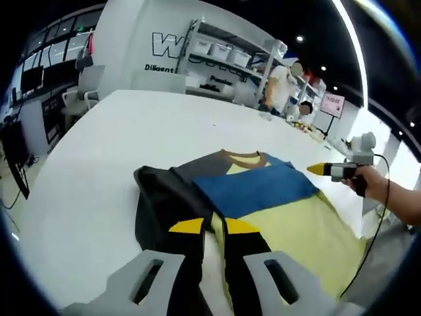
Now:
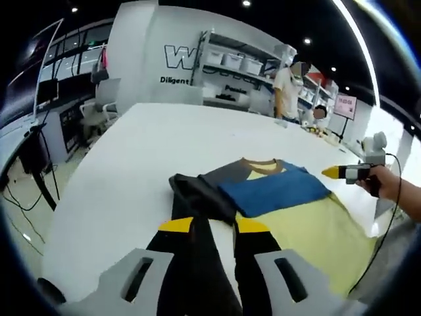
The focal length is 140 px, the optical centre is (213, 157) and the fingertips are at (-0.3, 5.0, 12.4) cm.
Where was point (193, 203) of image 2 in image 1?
[161, 202]
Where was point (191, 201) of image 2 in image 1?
[158, 200]
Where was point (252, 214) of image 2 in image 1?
[235, 215]
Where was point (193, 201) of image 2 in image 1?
[160, 198]
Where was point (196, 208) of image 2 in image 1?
[164, 208]
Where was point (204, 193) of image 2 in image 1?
[175, 189]
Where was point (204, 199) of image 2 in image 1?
[174, 197]
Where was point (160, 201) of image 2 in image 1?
[127, 198]
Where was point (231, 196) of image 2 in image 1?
[207, 193]
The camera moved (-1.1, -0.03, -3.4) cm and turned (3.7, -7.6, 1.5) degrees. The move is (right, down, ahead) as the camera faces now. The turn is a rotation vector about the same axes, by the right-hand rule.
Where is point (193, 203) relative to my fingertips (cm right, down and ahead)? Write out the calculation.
Match in image 1: (161, 202)
Lens distortion: too large to triangulate
Depth ≈ 19.5 cm
Right of the camera ≈ -2.9 cm
Down from the camera ≈ 6.7 cm
Offset = (right, down, depth) − fingertips = (-2.9, 6.7, 19.5) − (-0.3, 5.0, 12.4) = (-2.6, 1.7, 7.1) cm
Would closing now pinch that exact spot? no
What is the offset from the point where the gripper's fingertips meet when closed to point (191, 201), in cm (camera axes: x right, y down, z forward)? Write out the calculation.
Match in image 1: (158, 200)
Lens distortion: too large to triangulate
Depth ≈ 19.5 cm
Right of the camera ≈ -3.2 cm
Down from the camera ≈ 6.4 cm
Offset = (right, down, depth) − fingertips = (-3.2, 6.4, 19.5) − (-0.3, 5.0, 12.4) = (-2.9, 1.4, 7.1) cm
Would closing now pinch that exact spot? no
